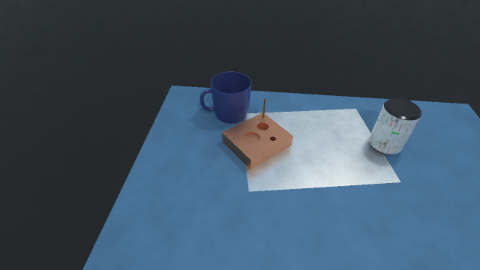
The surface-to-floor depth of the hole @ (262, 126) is 1.5 cm.
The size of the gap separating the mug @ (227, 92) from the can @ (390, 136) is 29.6 cm.
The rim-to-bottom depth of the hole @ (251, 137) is 0.5 cm.
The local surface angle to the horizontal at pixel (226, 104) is 87°.
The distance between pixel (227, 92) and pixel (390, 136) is 40.4 cm.
